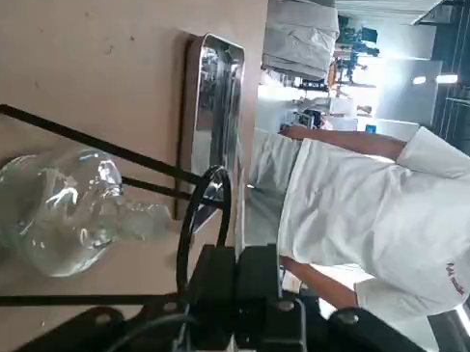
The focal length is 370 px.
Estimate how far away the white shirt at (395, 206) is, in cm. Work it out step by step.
Physical size ≈ 40.9 cm
Edge pixels: (358, 265), (440, 138)
Size in pixels = √((440 - 358)² + (265 - 138)²) = 151 px
Distance from the camera = focal length × physical size / size in pixels = 370 × 40.9 / 151 = 100.2 cm
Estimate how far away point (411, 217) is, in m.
0.95
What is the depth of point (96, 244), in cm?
21.5
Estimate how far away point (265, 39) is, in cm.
174.1
